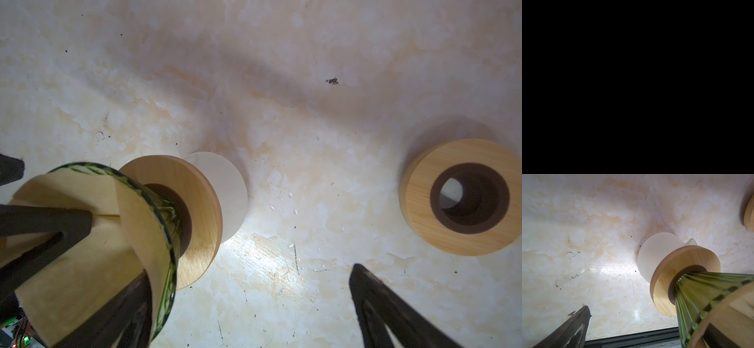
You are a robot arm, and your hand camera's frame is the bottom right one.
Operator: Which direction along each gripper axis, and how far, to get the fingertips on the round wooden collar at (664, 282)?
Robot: right 0.036 metres / up 0.010 metres / forward 0.029 metres
